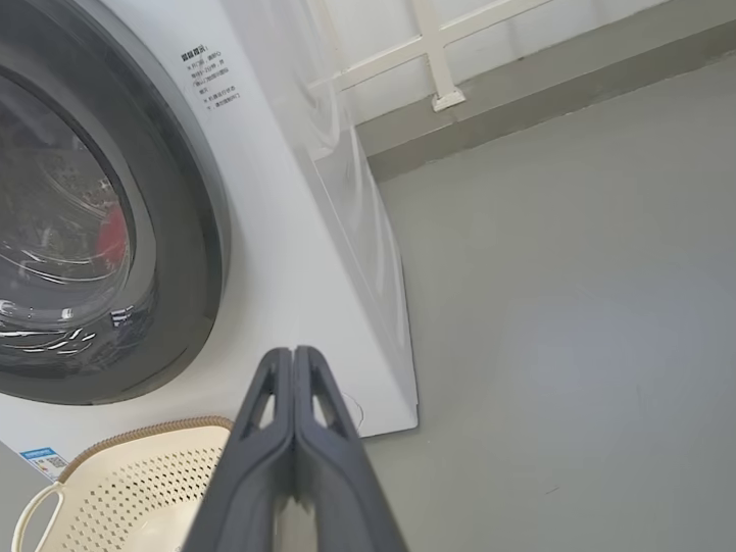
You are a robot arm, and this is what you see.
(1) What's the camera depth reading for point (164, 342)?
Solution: around 45.6 cm
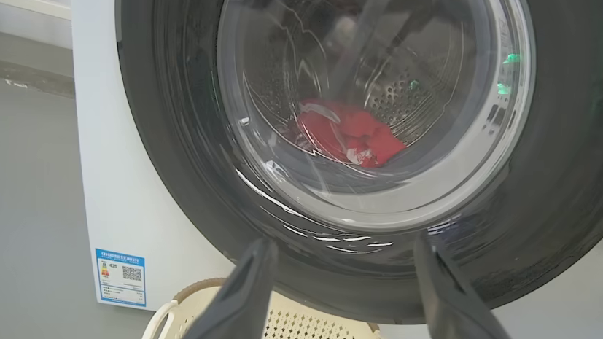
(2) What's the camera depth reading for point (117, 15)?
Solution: around 34.7 cm
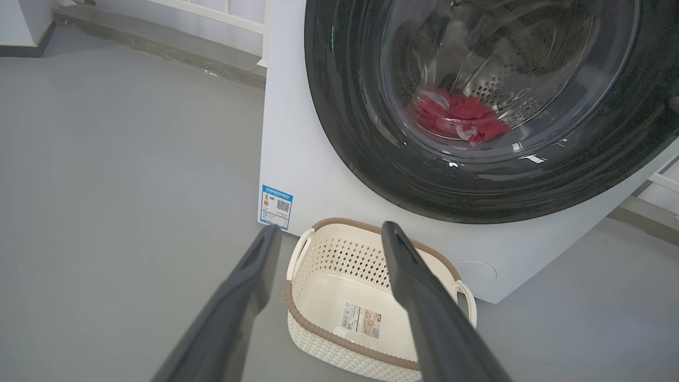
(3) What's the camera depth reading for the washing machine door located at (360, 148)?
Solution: around 37.9 cm
